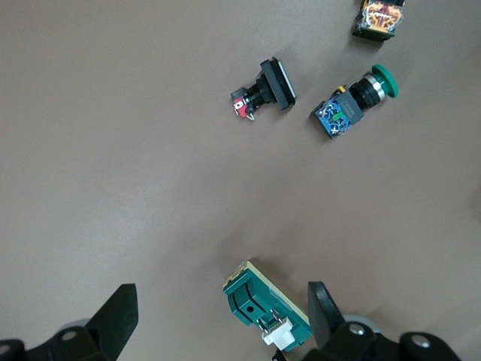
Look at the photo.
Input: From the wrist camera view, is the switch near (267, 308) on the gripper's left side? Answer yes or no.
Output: no
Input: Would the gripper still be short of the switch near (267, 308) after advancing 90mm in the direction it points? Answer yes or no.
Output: yes
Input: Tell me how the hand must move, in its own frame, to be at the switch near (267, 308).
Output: right 41mm / down 106mm / forward 159mm
